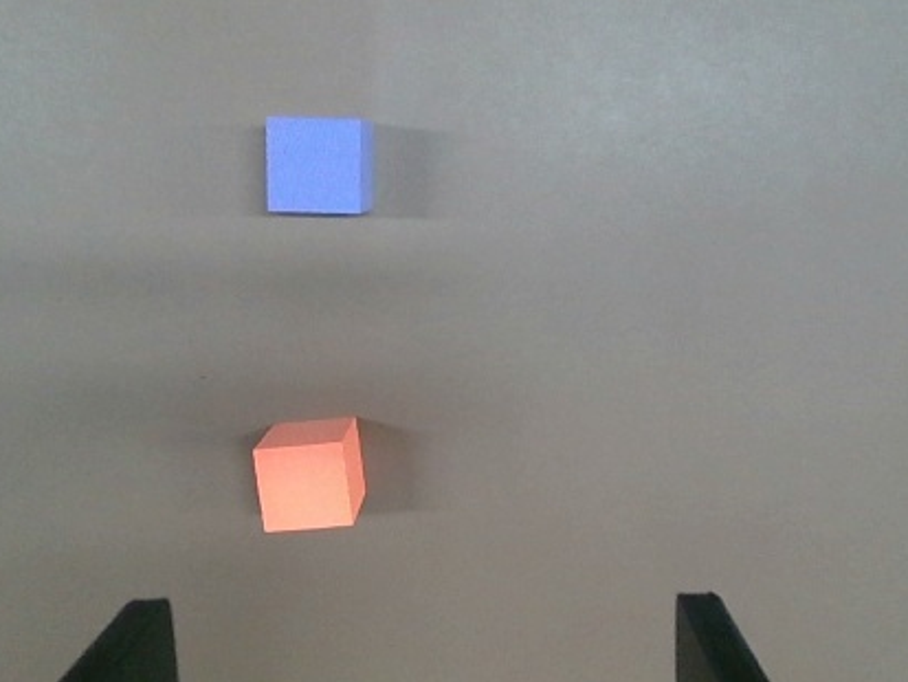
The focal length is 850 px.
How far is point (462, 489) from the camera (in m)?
0.641
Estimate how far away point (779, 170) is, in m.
0.596
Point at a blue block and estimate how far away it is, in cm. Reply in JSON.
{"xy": [317, 155], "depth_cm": 53.9}
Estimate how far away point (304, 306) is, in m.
0.618
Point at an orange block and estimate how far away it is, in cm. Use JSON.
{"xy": [308, 463], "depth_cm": 57.8}
